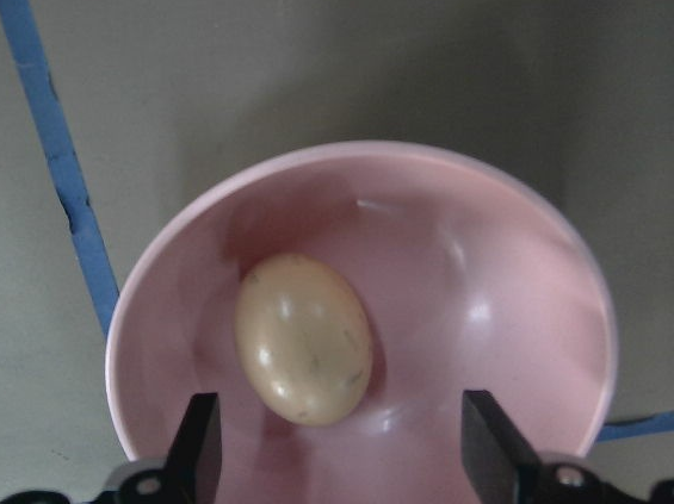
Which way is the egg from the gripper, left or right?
left
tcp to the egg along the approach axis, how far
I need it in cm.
0.6 cm
